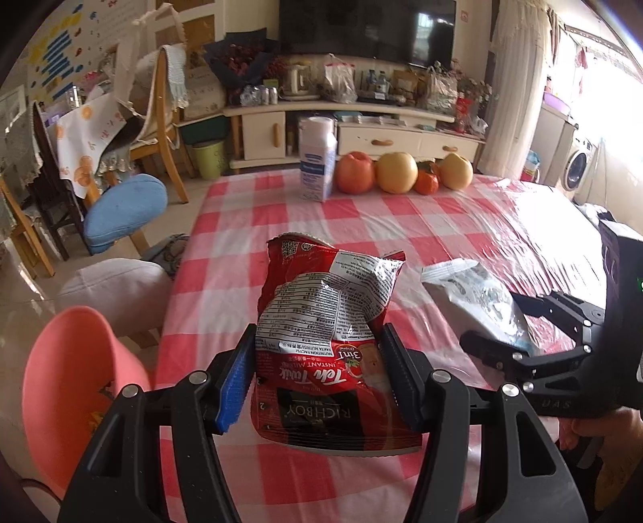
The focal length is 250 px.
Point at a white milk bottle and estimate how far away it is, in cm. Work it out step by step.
Position in the image: (317, 160)
Endpoints: (299, 159), (336, 159)
Size in the image = 336 - 299 = 37 px
True size ≈ 5.7 cm
Distance from the camera = focal length * true size / size in the image = 250 * 5.7 / 37 = 38.5 cm
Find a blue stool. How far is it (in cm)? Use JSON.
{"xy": [124, 209], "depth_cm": 46.1}
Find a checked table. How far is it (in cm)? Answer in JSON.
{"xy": [461, 225], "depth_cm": 38.4}
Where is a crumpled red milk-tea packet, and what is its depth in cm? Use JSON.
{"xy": [328, 322], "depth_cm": 10.0}
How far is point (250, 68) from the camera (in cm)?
99.2
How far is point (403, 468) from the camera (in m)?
0.145
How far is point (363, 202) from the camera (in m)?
0.412
